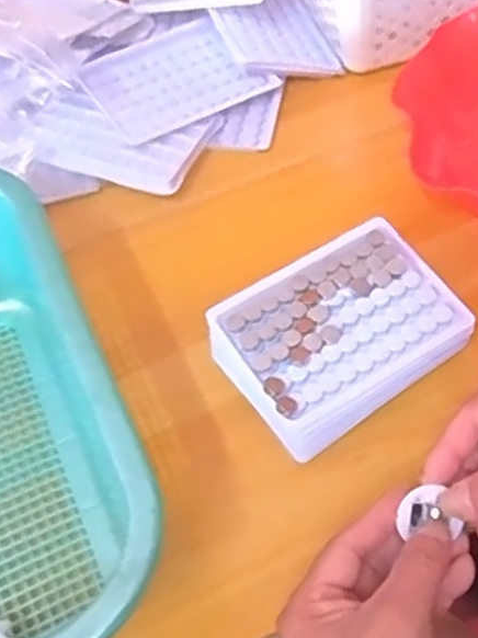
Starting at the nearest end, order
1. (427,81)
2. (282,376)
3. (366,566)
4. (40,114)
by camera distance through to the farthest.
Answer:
(366,566) → (282,376) → (427,81) → (40,114)

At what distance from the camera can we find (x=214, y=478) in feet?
1.504

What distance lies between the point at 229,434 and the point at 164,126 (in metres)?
0.248

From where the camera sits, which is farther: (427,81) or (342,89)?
(342,89)

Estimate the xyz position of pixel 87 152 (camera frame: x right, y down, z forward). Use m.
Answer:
(-0.106, -0.118, 0.576)

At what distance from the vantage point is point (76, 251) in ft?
1.838

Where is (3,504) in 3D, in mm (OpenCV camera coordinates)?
(-133, 108, 462)

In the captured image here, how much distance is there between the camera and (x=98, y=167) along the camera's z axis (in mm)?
569

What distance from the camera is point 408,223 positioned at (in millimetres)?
546

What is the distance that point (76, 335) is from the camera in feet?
1.308

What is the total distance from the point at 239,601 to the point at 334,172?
31.2 centimetres

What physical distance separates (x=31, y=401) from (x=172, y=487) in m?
0.108

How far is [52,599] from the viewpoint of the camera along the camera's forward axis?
1.399ft

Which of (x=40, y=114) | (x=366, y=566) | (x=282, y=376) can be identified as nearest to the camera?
(x=366, y=566)

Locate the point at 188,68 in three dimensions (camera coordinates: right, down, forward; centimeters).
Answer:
(-3.7, -19.5, 62.3)

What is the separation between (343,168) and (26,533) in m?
0.330

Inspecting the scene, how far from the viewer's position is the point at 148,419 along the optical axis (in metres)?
0.483

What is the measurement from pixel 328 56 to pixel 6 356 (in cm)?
34.8

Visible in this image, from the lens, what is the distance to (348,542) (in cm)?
36.7

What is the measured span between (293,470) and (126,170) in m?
0.249

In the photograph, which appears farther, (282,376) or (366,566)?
(282,376)

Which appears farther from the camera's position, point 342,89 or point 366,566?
point 342,89

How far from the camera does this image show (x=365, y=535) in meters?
0.371
